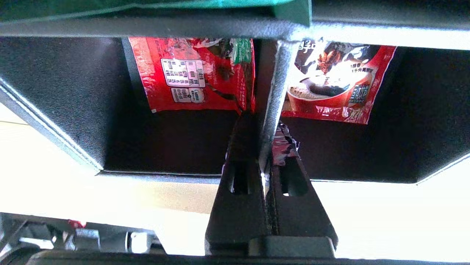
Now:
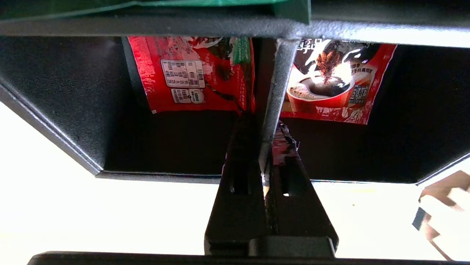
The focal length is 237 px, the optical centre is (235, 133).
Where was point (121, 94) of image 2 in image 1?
moved
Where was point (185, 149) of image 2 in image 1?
moved
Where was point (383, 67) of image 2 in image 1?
moved
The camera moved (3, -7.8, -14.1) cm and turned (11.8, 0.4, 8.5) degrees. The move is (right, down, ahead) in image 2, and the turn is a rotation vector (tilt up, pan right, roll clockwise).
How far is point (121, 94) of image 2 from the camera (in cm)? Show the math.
Same point in image 1: it moved, so can't triangulate
Estimated depth ≈ 18.8 cm
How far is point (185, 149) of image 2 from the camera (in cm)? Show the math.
Same point in image 1: it moved, so can't triangulate
Estimated depth ≈ 18.3 cm
